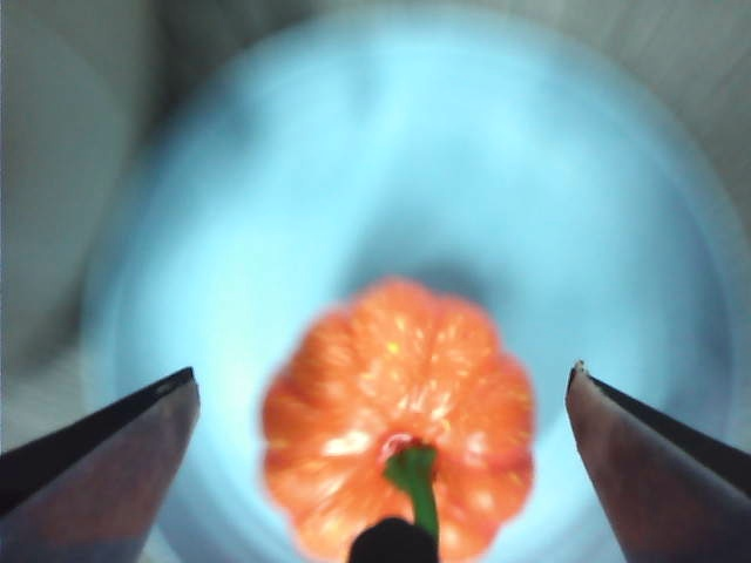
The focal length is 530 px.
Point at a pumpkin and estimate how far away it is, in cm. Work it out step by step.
Position in the image: (398, 418)
Edge pixels: (263, 420), (533, 420)
Size in pixels = 533 - 263 = 270 px
Actual size ≈ 7.1 cm
Distance from the camera = focal length · actual size / size in pixels = 530 · 7.1 / 270 = 13.9 cm
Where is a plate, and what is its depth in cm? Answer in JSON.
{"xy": [469, 210], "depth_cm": 18.8}
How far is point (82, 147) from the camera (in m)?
0.136
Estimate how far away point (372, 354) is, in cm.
13.5
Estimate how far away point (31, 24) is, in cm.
10.8
